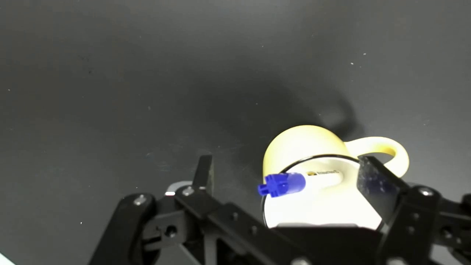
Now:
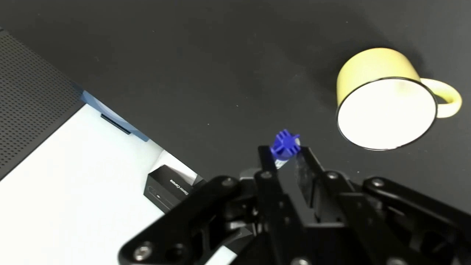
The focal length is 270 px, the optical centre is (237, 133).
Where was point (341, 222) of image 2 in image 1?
on the gripper
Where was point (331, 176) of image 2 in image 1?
on the gripper
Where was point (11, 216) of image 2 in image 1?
out of view
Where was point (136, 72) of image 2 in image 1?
out of view
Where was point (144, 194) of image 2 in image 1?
out of view
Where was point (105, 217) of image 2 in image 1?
out of view
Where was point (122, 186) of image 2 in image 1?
out of view
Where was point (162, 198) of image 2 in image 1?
out of view
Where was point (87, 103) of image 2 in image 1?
out of view
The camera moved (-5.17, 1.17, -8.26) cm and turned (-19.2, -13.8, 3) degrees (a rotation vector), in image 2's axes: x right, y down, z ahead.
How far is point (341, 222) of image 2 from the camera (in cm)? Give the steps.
In image 1: it moves with the camera, so can't triangulate
Depth ≈ 9.5 cm
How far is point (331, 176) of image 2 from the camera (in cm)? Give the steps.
In image 1: it moves with the camera, so can't triangulate
Depth ≈ 12.6 cm
